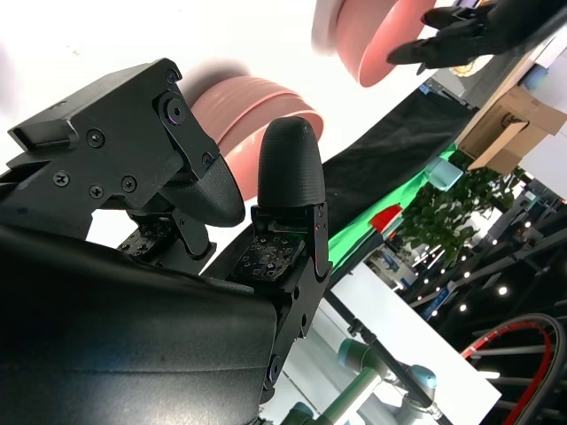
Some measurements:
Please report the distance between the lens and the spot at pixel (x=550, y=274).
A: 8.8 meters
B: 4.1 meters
B
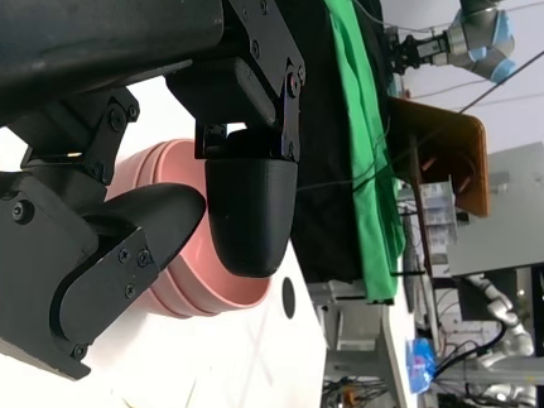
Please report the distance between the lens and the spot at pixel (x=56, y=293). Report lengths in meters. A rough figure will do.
0.1 meters
